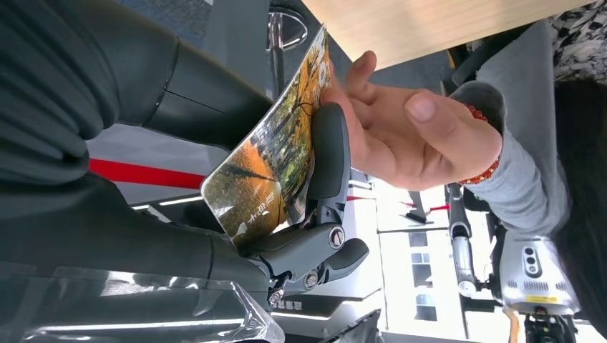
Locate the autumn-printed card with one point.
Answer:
(276, 149)

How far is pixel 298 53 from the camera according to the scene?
1.829 meters

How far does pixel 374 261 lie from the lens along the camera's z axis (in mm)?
5900

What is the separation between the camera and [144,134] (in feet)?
10.624
